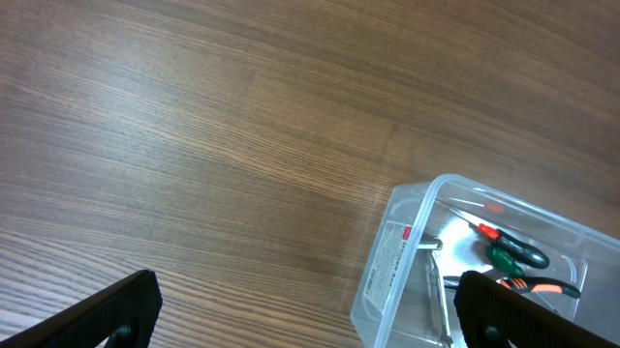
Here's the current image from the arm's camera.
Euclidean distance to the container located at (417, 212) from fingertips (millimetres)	188
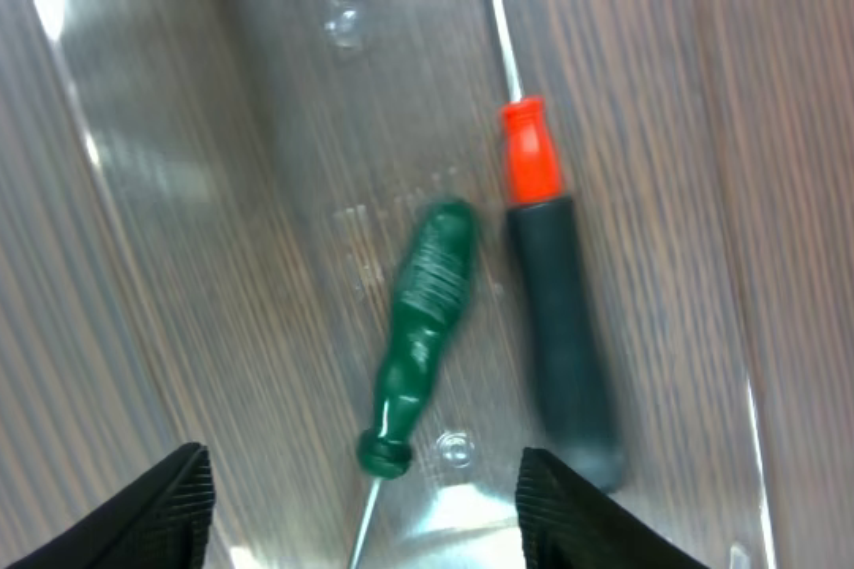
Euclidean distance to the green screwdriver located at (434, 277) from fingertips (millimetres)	56
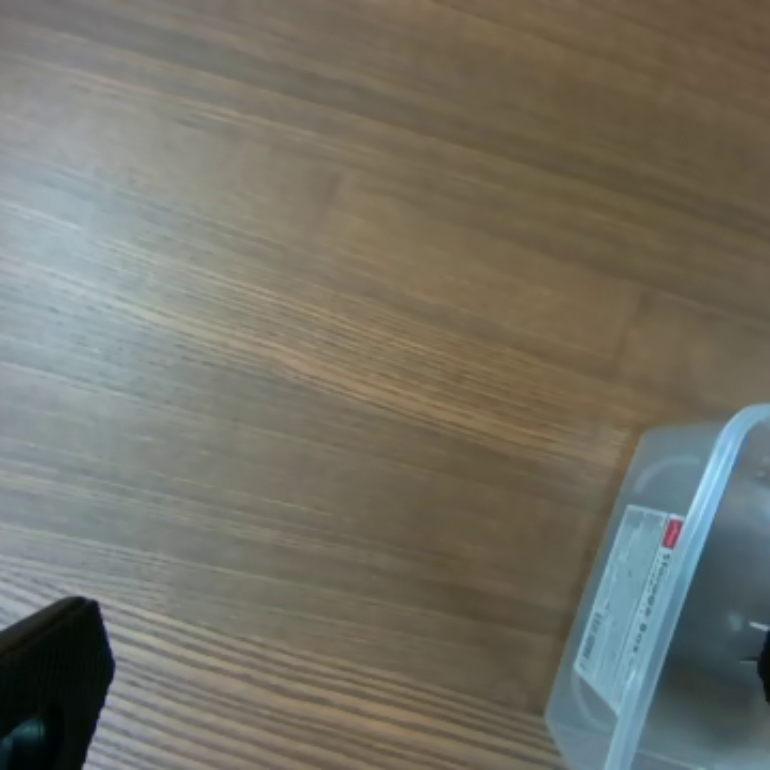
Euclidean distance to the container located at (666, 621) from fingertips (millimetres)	183
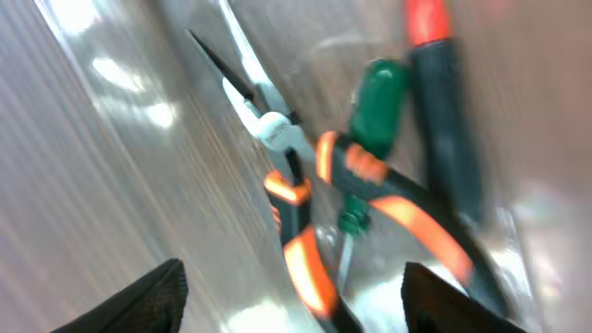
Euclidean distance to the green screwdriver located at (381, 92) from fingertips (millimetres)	73
